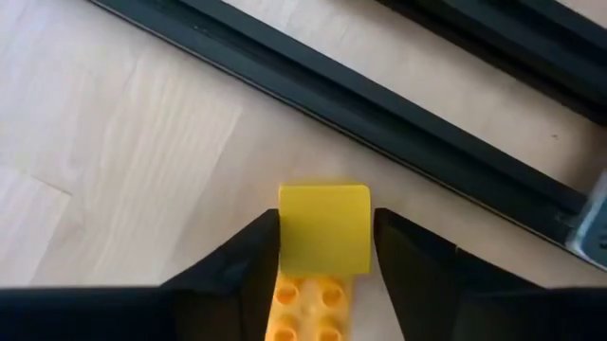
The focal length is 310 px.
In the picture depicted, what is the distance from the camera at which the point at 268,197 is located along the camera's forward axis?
132 mm

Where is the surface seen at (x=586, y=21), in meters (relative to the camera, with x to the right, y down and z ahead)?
(0.103, -0.055, 0.111)

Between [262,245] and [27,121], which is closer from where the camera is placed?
[262,245]

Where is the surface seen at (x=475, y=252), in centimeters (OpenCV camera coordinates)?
(7.6, 3.6, 13.6)

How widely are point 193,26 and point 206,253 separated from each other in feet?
0.300

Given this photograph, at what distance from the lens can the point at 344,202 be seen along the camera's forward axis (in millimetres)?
96

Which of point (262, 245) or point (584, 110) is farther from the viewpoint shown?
point (584, 110)

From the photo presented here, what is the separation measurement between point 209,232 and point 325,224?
0.202ft

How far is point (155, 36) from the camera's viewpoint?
0.411ft

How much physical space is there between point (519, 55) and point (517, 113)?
2.6cm

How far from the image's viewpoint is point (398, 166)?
0.133 metres

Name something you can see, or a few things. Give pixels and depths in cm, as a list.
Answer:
- yellow studded block (322, 241): 9.6 cm
- black frame rail (380, 104): 11.0 cm

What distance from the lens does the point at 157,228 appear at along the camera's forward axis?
0.433 ft

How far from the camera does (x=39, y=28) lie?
0.406ft

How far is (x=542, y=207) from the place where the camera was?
4.60 inches

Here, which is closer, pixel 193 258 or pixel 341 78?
pixel 341 78

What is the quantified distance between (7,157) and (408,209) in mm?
171

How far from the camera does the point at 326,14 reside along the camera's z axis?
0.125 m
